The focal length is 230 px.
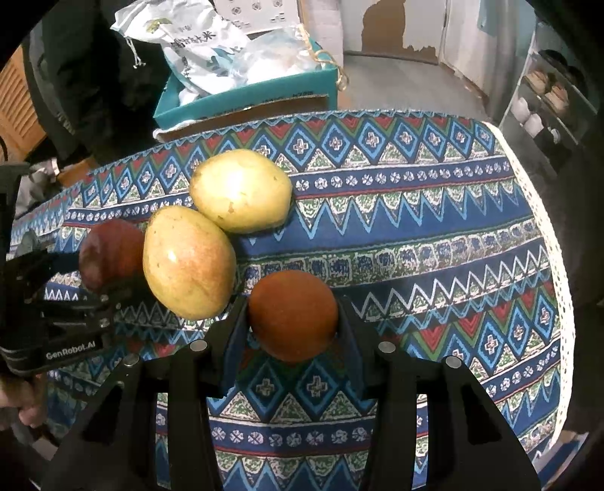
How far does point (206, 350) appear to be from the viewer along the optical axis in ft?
0.230

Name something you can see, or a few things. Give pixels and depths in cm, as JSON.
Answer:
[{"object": "small orange-red fruit", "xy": [292, 315], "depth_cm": 9.4}]

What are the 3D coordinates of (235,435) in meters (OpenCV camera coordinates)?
(-0.041, 0.139, 0.123)

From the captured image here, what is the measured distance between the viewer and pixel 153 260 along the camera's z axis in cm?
12.8

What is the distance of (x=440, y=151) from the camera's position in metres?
0.191

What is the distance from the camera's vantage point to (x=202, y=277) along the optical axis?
13.4 centimetres

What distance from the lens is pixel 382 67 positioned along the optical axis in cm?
98.2

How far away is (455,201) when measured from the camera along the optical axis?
0.576ft

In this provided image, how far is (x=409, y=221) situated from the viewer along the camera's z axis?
179 millimetres

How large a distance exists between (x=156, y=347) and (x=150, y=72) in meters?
0.564

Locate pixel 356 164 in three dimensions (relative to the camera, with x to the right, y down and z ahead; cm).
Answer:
(5.9, -7.3, 20.2)

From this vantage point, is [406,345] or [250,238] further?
[250,238]

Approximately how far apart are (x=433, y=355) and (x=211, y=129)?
1.523ft

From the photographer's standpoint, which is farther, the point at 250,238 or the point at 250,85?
the point at 250,85

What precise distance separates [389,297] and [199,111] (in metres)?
0.406

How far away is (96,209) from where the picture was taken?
22.0 centimetres

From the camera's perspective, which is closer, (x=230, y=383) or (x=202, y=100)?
(x=230, y=383)

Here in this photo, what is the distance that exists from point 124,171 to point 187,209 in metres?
0.179
